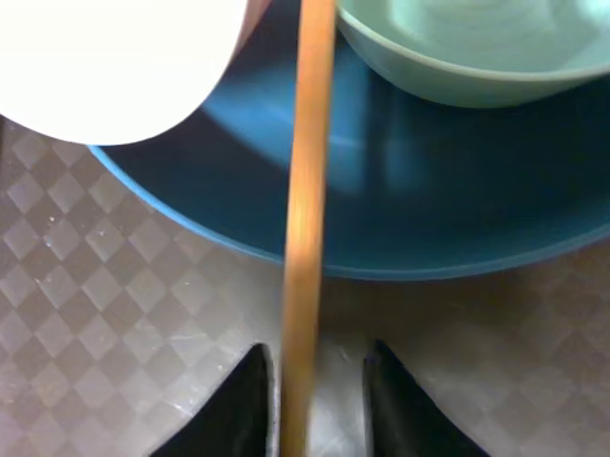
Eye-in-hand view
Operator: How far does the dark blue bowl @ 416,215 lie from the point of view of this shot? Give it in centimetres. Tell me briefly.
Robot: The estimated depth of the dark blue bowl @ 416,215 from the camera is 12.8 cm.
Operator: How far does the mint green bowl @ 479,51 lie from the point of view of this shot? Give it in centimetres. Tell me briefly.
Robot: The estimated depth of the mint green bowl @ 479,51 from the camera is 13.6 cm.
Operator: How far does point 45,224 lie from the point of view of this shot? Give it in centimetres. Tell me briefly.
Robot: The estimated depth of point 45,224 from the camera is 15.7 cm.
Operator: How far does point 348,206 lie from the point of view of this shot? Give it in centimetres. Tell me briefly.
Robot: The estimated depth of point 348,206 from the camera is 13.2 cm.
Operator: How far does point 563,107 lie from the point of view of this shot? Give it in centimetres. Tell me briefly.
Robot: The estimated depth of point 563,107 from the camera is 12.1 cm.
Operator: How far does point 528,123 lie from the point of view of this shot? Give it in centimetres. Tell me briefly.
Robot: The estimated depth of point 528,123 from the camera is 12.7 cm.
